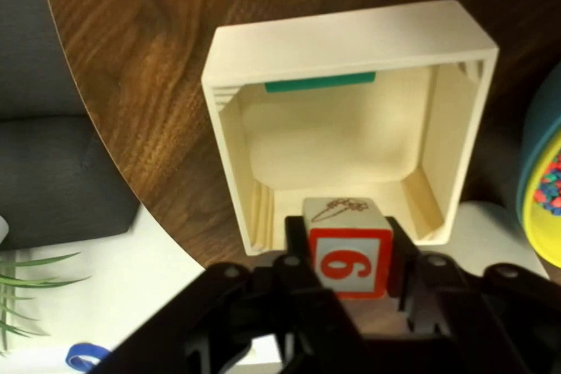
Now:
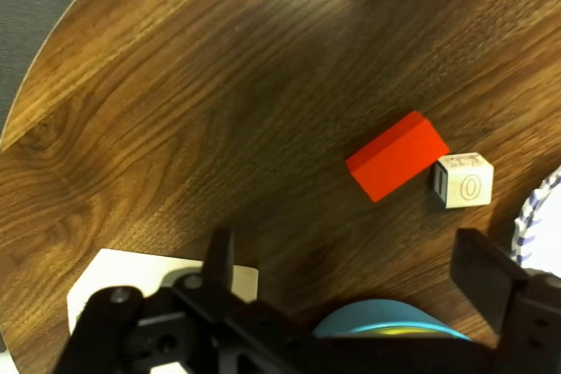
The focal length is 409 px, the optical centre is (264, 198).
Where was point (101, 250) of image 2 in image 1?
[216, 31]
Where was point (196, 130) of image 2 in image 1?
out of view
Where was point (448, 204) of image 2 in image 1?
out of view
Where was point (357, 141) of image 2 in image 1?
out of view
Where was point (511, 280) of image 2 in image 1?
on the gripper
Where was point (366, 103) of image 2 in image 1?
out of view
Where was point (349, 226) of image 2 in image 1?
out of view
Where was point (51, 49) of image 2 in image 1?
out of view
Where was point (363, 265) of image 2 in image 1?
out of view
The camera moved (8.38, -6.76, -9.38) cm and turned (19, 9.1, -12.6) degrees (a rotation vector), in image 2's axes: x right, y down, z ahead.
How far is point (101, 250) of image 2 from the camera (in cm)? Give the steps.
Match in image 1: (216, 31)
Lens distortion: small
With the camera's turn undone = (216, 31) rotated by (-19, -9.1, 12.6) degrees = (176, 159)
Parallax in y = 159 - 250 = -91 px
Pixels from centre = 159 - 198 = -39 px
Depth = (focal length * move down - pixels from centre * move ahead) / parallax = (409 * (-6.76) - (-39) * (-9.38)) / (-91) = (-2764.84 - 365.82) / (-91) = -3130.66 / (-91) = 34.4 cm
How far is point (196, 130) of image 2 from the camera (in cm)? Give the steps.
Match in image 1: out of view, so can't triangulate
Estimated depth ~ 30.0 cm
